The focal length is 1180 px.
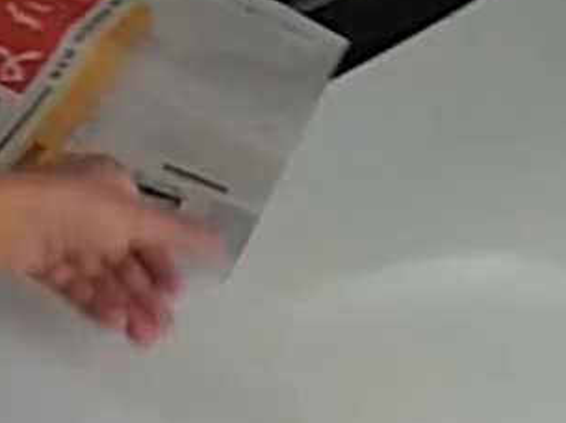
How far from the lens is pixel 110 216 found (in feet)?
1.872

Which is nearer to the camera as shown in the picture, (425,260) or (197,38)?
(425,260)

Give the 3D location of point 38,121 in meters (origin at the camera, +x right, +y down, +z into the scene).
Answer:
(-0.162, -0.060, 0.773)

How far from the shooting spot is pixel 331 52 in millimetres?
993

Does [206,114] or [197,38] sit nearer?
[206,114]

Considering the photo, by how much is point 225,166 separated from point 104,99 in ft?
0.314

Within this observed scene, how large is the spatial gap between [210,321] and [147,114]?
0.153m

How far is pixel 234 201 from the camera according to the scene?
0.767 m

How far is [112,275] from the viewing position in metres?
0.623

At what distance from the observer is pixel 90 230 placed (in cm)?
56.4

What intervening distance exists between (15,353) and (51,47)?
0.272 metres

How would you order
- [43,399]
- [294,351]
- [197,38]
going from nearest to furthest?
1. [43,399]
2. [294,351]
3. [197,38]

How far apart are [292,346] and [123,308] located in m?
0.167

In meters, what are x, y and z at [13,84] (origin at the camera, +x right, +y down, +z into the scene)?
(-0.184, -0.087, 0.796)

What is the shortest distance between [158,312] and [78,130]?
19.4 cm

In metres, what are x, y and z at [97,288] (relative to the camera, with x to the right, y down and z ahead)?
(-0.099, 0.041, 0.623)

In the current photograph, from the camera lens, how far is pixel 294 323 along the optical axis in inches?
30.06

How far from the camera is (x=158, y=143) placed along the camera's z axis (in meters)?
0.793

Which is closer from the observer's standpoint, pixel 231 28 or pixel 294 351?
pixel 294 351

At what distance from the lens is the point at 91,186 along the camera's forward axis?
0.572 metres

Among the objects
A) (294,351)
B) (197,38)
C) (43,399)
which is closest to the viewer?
(43,399)

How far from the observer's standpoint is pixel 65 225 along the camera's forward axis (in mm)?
558

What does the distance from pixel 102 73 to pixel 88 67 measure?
0.012 meters
